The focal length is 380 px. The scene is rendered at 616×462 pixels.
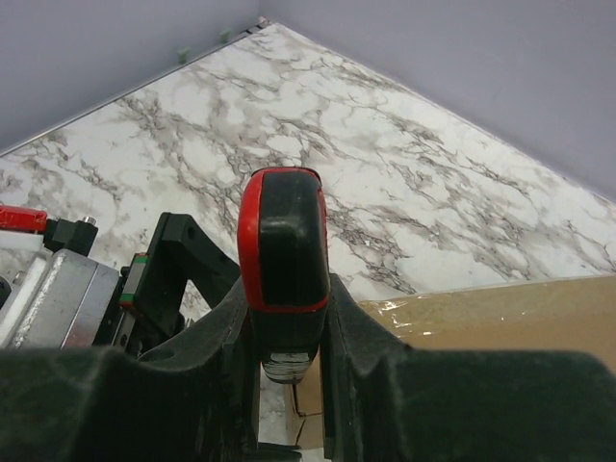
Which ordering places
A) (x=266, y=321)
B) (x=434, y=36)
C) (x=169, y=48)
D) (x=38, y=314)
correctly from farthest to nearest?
(x=169, y=48), (x=434, y=36), (x=38, y=314), (x=266, y=321)

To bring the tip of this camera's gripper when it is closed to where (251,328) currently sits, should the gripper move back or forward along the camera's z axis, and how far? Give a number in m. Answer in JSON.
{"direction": "back", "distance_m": 0.050}

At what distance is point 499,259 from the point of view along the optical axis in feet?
1.555

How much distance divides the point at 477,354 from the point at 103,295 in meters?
0.151

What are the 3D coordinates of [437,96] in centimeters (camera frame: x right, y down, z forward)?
(21.7, -23.5, 64.4)

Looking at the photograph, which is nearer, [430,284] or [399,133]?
[430,284]

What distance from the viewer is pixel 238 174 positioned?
528mm

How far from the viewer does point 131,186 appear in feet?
1.661

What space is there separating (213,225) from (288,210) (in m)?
0.420

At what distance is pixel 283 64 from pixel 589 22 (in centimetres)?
45.4

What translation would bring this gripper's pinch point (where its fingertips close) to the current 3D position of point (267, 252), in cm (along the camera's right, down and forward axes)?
(-0.3, -1.6, -7.4)

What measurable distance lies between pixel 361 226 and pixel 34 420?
46.9 centimetres

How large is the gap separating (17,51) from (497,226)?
70.0 cm

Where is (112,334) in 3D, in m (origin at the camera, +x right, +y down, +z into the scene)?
(-0.093, 0.047, 0.175)

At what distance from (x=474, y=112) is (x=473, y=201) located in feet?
0.610

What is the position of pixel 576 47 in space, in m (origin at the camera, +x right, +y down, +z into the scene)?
(0.336, -0.236, 0.473)

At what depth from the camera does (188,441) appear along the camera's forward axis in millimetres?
59

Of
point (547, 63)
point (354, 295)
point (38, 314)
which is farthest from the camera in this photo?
point (547, 63)

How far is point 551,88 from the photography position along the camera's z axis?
1.702 feet

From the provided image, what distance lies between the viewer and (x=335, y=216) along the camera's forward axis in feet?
1.631

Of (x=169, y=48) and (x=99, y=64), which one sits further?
(x=169, y=48)

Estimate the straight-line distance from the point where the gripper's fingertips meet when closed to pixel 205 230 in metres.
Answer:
0.348

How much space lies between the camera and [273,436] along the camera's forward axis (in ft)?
1.144

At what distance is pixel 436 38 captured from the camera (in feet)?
1.922

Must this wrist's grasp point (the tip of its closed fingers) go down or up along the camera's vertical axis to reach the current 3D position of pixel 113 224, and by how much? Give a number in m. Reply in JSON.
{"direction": "up", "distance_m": 0.031}

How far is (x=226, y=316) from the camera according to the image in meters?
0.098
